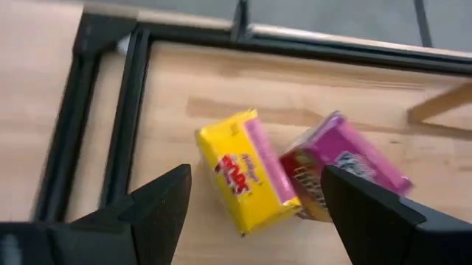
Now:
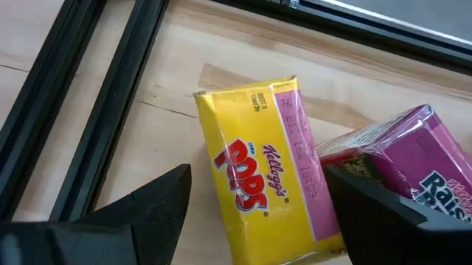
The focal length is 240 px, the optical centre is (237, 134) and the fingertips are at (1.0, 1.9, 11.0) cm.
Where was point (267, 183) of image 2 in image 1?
[248, 176]
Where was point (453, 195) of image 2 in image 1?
[358, 163]
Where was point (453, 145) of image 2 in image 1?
[354, 132]
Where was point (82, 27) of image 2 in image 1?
[86, 88]
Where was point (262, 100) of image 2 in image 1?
[236, 127]
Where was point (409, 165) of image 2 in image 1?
[329, 150]
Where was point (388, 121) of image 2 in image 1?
[319, 124]
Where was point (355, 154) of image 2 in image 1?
[298, 149]
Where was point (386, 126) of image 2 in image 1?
[316, 128]
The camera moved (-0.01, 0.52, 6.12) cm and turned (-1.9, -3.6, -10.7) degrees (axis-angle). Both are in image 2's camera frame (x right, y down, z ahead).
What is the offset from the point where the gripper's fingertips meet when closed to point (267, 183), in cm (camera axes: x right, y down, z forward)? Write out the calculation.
Same point in image 1: (248, 176)
Lens distortion: small, but the parallax is too slight for a reliable depth
Depth ≈ 8.5 cm
Right of the camera = (x − centre x) × depth ÷ focal length = (267 − 237) × 8.5 ÷ 240 = 1.1 cm
Down from the camera = (y − centre y) × depth ÷ focal length = (183 − 134) × 8.5 ÷ 240 = 1.7 cm
From the fingertips = (right, down, depth) − fingertips = (1.1, 1.7, 8.5) − (1.0, 1.9, 11.0) = (0.1, -0.2, -2.5) cm
Between the fingers? maybe
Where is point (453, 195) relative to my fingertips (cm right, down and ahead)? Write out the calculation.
Same point in image 1: (358, 163)
Lens distortion: small
Without the rotation = (358, 163) rotated by (1.9, 3.6, 10.7) degrees = (370, 180)
Parallax in x = 370 − 453 = -83 px
Pixels from centre = 370 − 237 = 133 px
Depth = (focal length × move right − pixels from centre × move ahead) ÷ parallax = (240 × (-0.01) − 133 × 6.12) ÷ (-83) = (-2.4 − 813.96) ÷ (-83) = -816.36 ÷ (-83) = 9.8 cm
Right of the camera ≈ 9.0 cm
Down from the camera ≈ 2.5 cm
From the fingertips = (right, down, depth) − fingertips = (9.0, 2.5, 9.8) − (1.0, 1.9, 11.0) = (8.0, 0.6, -1.2) cm
Between the fingers? no
